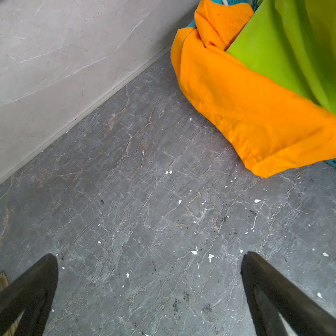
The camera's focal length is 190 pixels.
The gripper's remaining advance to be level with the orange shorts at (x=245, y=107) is 206 millimeters.
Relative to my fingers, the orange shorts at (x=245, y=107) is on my right.
